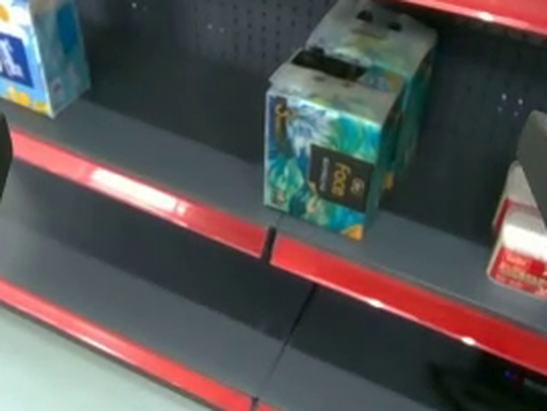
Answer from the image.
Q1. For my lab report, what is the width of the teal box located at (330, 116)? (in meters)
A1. about 0.134 metres

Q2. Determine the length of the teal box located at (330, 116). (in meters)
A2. about 0.193 metres

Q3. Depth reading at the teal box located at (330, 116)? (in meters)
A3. about 0.694 metres

